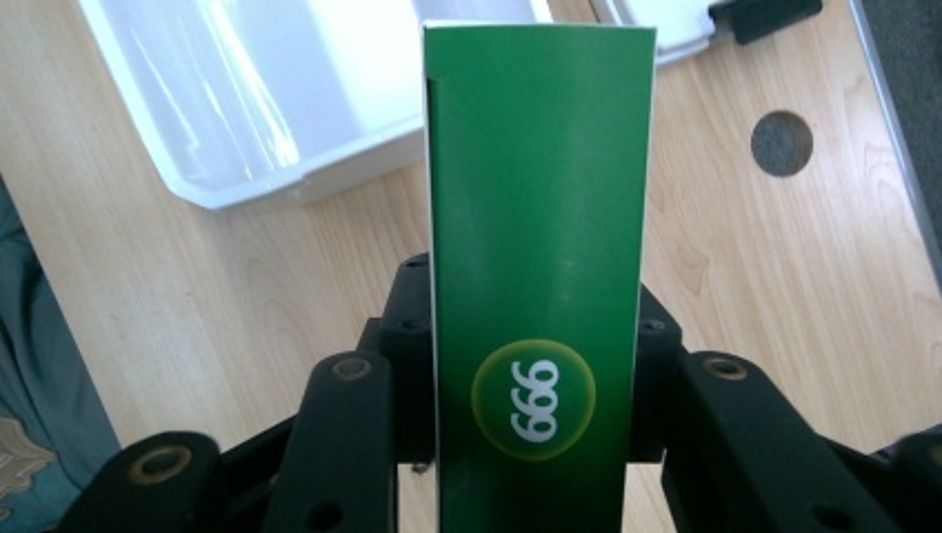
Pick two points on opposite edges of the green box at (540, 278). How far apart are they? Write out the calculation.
Actual size ≈ 2.9 cm
Opposite edges: (434, 278), (638, 278)
Size in pixels = 638 - 434 = 204 px
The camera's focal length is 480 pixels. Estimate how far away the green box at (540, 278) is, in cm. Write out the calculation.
Depth = focal length * actual size / size in pixels = 480 * 2.9 / 204 = 6.8 cm
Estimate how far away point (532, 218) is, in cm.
6.6
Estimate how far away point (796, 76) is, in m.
0.354
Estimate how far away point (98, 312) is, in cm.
31.6
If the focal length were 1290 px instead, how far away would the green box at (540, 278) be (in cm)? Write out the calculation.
Depth = focal length * actual size / size in pixels = 1290 * 2.9 / 204 = 18.3 cm
